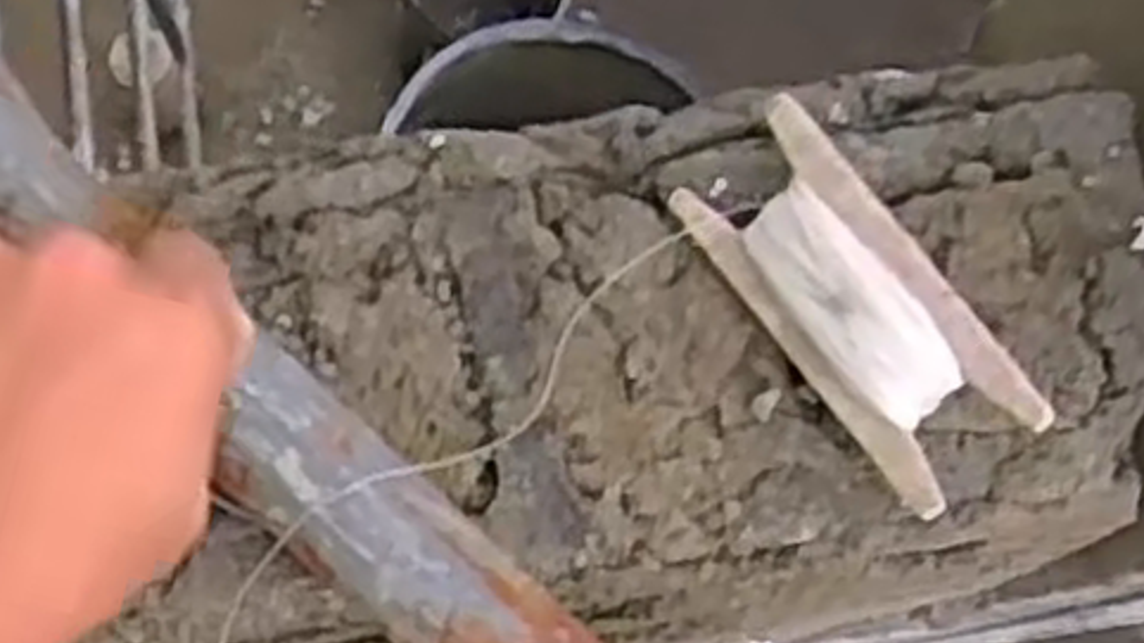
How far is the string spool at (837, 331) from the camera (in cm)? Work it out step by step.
Edges: (767, 102), (1040, 433)
Real size ≈ 14.8 cm
Apparent size = √((1040 - 767)² + (433 - 102)²) = 429 px
Focal length ≈ 1730 px
Depth = focal length × real size / apparent size = 1730 × 14.8 / 429 = 59.7 cm
